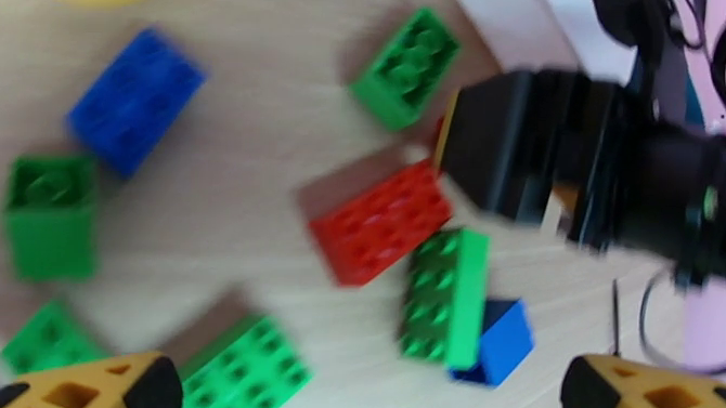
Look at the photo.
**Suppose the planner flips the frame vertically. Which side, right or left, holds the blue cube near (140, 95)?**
left

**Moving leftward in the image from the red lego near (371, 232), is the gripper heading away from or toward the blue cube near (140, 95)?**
toward

